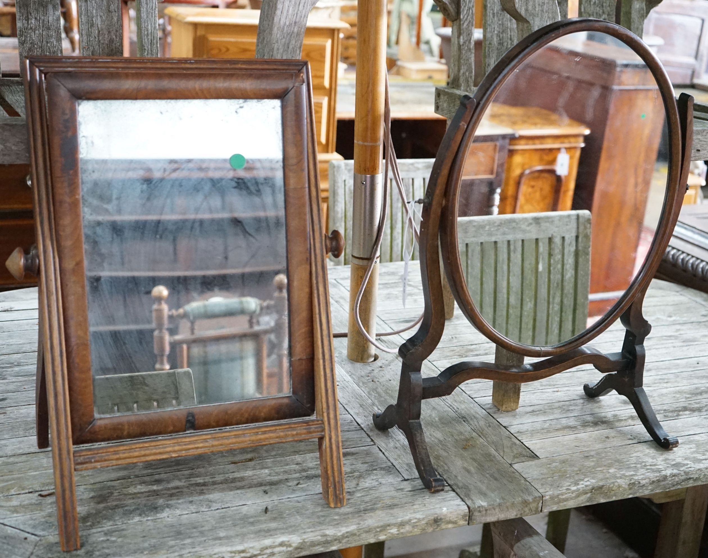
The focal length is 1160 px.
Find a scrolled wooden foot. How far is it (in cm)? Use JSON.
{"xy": [636, 403], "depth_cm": 158.2}
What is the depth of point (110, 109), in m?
1.299
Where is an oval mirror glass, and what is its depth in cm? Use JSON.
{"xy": [564, 188], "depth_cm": 150.8}
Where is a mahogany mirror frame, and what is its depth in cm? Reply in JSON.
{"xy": [70, 276], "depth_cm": 129.4}
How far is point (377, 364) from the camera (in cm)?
174.3
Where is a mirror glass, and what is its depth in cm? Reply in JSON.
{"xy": [184, 252], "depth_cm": 134.9}
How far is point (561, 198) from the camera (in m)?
1.523
